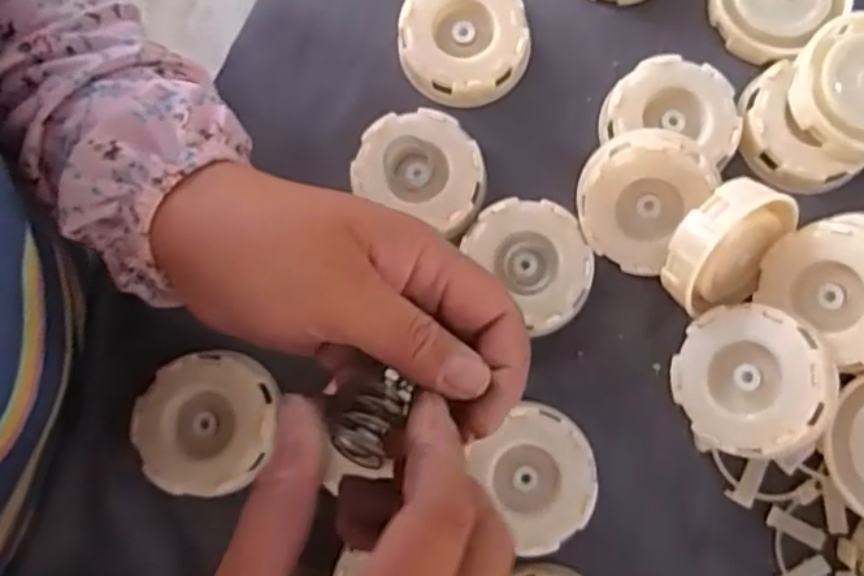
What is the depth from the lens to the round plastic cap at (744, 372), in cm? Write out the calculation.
Edge pixels: (670, 380), (839, 380)
Actual size across the view ≈ 7.5 cm
Size in the image = 839 - 670 = 169 px
Focal length ≈ 730 px
Depth = focal length × actual size / size in the image = 730 × 7.5 / 169 = 32.4 cm
